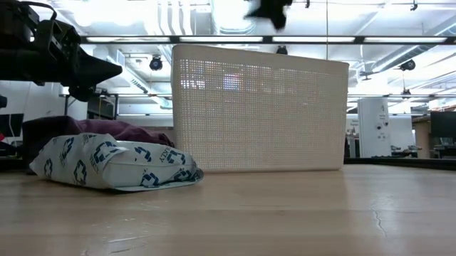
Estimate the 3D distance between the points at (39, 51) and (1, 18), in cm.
14.1
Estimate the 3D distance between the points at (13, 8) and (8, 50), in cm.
7.4
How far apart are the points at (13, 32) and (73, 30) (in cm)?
8.6
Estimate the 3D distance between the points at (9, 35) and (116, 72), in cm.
17.5
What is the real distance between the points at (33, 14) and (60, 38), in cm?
7.8
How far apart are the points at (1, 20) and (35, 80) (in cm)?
10.3
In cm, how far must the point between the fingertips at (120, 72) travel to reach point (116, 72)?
0.9
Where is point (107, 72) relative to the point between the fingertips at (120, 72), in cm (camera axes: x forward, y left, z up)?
-1.4, 1.5, -0.3
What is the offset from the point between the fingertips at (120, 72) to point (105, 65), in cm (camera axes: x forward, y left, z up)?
-1.3, 2.0, 1.0
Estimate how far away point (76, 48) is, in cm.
39.6
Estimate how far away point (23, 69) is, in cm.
38.0
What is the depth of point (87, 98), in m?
0.48
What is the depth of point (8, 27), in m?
0.39
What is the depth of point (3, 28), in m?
0.38
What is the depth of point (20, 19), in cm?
39.7
